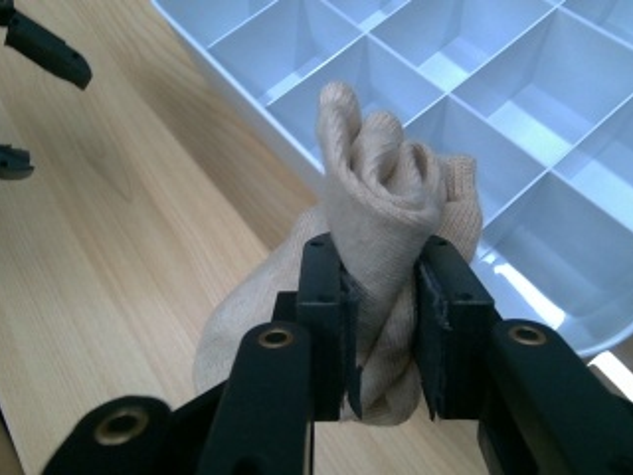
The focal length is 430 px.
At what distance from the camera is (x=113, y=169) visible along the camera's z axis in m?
0.308

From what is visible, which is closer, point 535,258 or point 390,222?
point 390,222

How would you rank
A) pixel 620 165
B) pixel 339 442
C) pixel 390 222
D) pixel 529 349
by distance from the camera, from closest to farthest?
pixel 529 349 < pixel 390 222 < pixel 339 442 < pixel 620 165

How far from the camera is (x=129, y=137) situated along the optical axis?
317mm

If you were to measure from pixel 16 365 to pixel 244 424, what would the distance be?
0.905 ft

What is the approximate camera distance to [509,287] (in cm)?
21.8

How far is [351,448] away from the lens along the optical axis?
0.208 m

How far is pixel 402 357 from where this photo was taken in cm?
9.3

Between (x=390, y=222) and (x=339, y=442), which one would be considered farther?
(x=339, y=442)

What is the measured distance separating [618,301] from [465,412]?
14.8cm

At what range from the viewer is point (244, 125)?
0.301 meters

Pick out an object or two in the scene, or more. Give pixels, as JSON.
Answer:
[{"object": "rolled-up beige sock", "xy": [384, 198]}]

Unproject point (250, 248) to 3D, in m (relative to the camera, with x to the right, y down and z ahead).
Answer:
(-0.039, 0.007, 0.262)

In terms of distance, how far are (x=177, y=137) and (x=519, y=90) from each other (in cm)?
23.0

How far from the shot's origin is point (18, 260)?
0.293m

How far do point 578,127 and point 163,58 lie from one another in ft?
0.995

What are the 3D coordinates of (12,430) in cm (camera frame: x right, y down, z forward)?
(-16.9, 10.8, 24.7)

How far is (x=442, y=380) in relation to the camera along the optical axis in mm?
74
